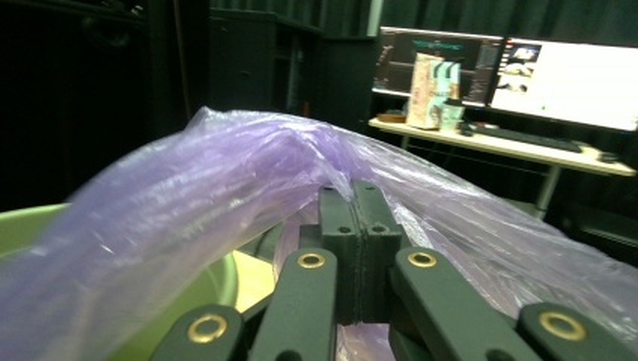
Given pixel <163, 97> and pixel <516, 173>, return the one farther from the camera.

pixel <516, 173>

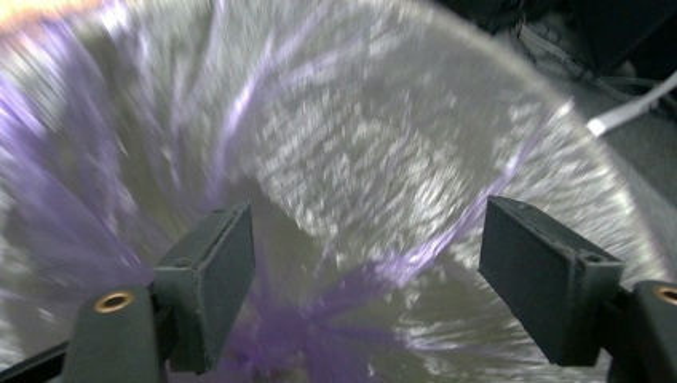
Given pixel <580, 71> and pixel <661, 190>, return the one farther from the camera.

pixel <580, 71>

